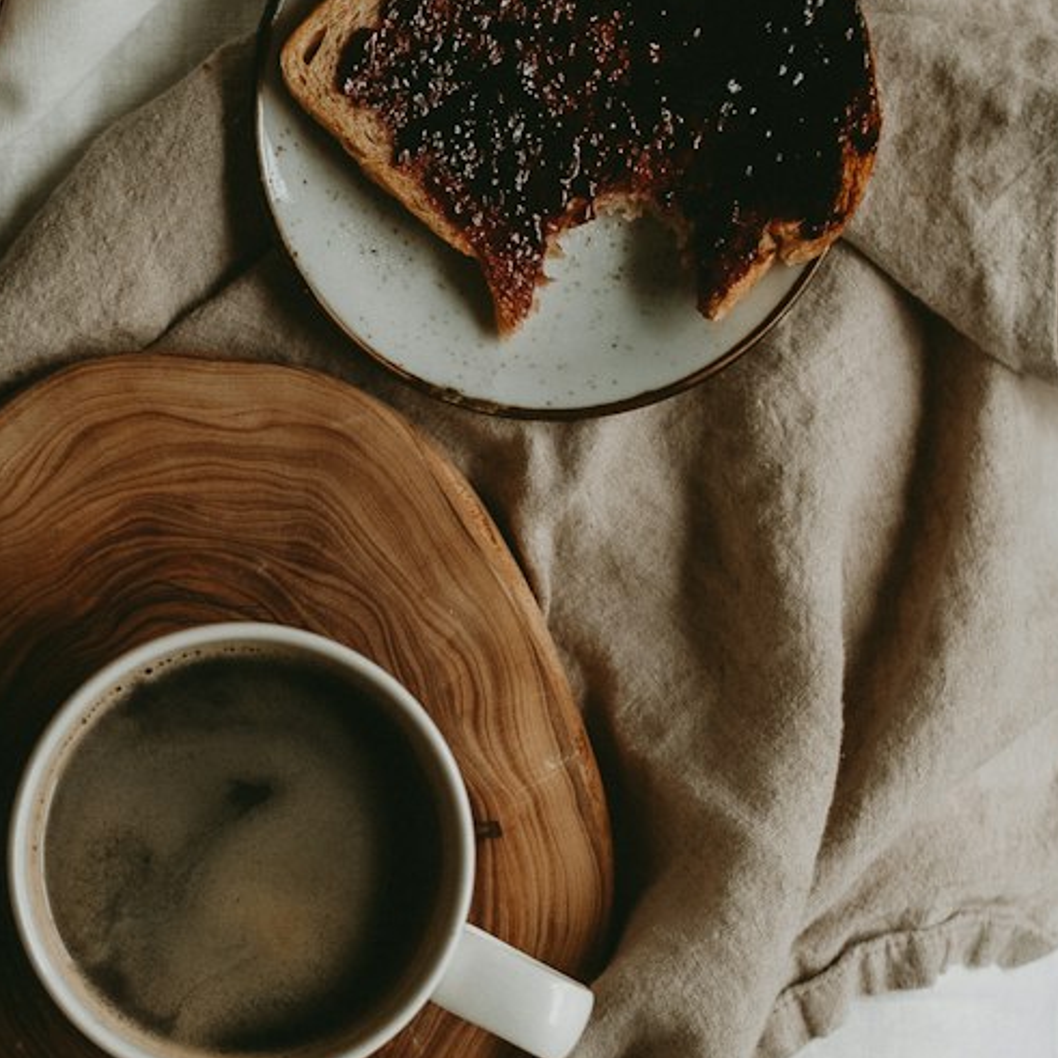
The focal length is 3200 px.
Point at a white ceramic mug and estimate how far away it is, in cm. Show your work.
Pixel: (261, 869)
Edges: (35, 750), (580, 1031)
Apparent span = √((580 − 35)² + (1031 − 750)²) = 613 px
Real span ≈ 12.3 cm
Depth = focal length × real span ÷ apparent span = 3200 × 12.3 ÷ 613 = 64.2 cm
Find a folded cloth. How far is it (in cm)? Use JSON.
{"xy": [681, 602], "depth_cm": 69.6}
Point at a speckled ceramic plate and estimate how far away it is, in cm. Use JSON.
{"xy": [429, 281], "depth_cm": 68.0}
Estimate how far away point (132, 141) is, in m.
0.690
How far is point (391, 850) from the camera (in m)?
0.640
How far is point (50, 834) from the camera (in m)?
0.642
